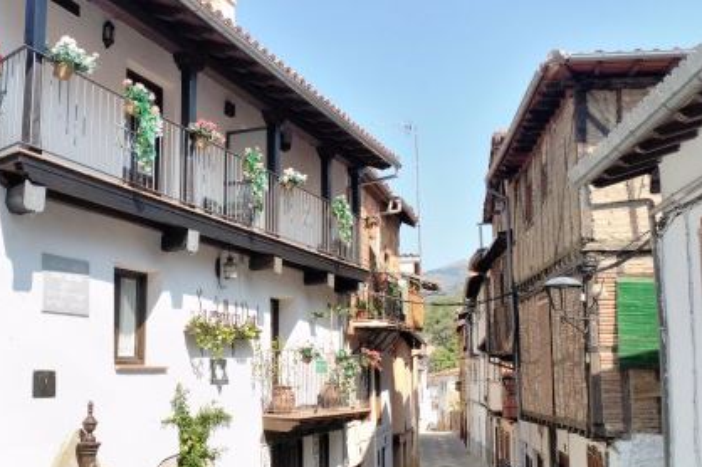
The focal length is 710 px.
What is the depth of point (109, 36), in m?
9.328
